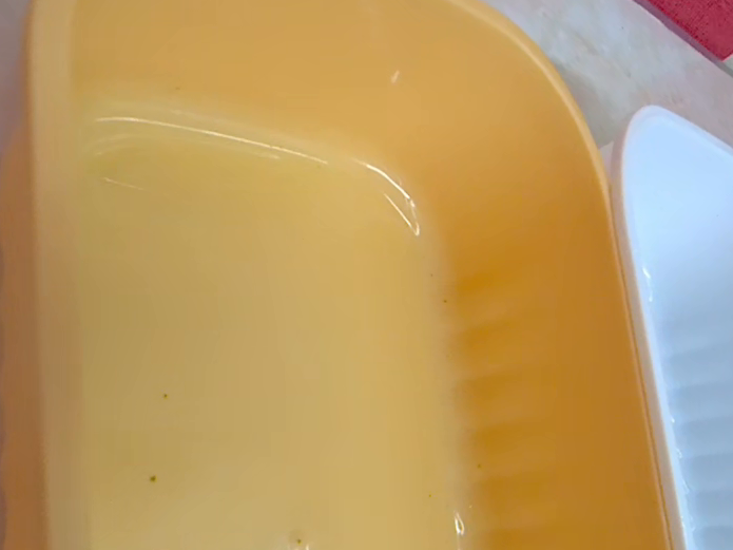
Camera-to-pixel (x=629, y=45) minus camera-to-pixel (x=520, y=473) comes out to 193 mm.
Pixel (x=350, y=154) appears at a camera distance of 224 mm.
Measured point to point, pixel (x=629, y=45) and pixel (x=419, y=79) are 258 mm apart.
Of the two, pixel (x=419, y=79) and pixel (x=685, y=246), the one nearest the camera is pixel (x=419, y=79).
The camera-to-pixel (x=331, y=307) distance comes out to 211 mm.
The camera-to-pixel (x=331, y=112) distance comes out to 208 mm.
